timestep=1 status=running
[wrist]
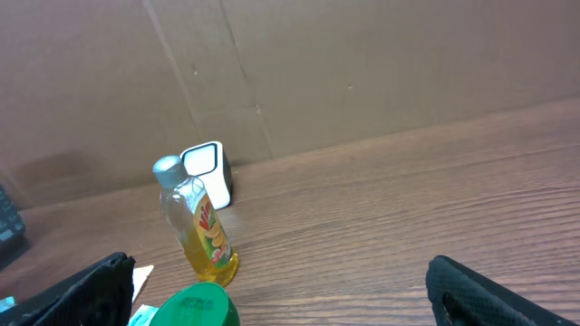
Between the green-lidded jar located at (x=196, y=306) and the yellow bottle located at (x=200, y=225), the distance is 0.10 meters.
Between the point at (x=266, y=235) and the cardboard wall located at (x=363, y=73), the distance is 0.35 meters.
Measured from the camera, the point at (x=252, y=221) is 0.46 meters away.
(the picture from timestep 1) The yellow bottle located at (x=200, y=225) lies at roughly 0.32 meters from the camera.
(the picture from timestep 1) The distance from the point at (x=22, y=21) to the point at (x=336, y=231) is 0.74 meters.
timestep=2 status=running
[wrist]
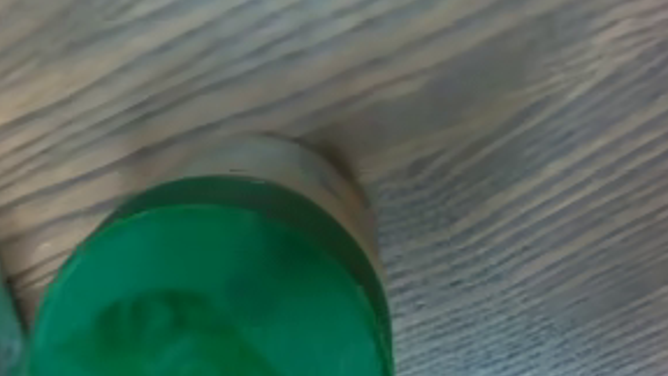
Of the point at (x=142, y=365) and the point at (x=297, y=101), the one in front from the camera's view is the point at (x=142, y=365).
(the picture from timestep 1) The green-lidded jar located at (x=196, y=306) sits 0.23 meters from the camera.
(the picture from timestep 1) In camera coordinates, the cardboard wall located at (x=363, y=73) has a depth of 0.56 meters.
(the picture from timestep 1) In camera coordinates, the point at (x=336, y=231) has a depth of 0.39 meters.
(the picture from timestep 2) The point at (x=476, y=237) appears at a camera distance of 0.21 meters.
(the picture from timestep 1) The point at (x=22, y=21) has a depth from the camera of 0.59 meters.
